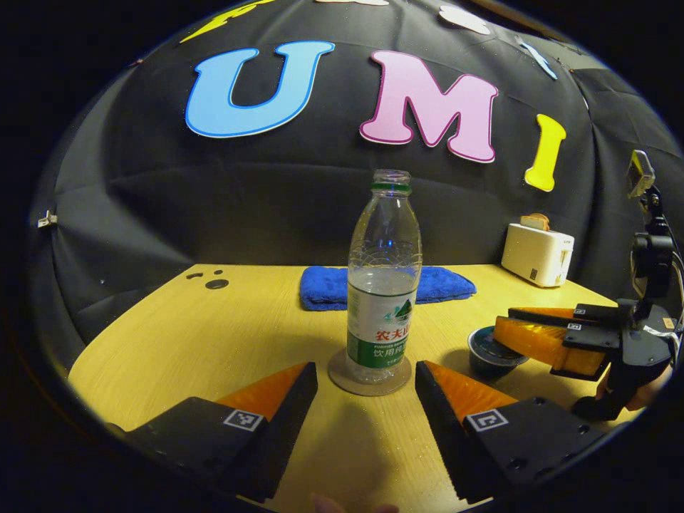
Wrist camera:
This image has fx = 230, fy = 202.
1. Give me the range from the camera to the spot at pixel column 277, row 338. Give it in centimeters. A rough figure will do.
The spot at pixel column 277, row 338 sits about 29 centimeters away.
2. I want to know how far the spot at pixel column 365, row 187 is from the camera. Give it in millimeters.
Its depth is about 457 millimeters.
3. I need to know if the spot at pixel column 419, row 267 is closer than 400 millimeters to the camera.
Yes.
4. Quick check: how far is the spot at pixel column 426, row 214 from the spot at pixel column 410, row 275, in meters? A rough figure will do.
Roughly 0.39 meters.
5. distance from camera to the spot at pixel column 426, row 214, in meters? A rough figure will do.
Roughly 0.50 meters from the viewpoint.
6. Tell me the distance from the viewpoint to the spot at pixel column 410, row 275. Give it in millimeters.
166 millimeters from the camera.
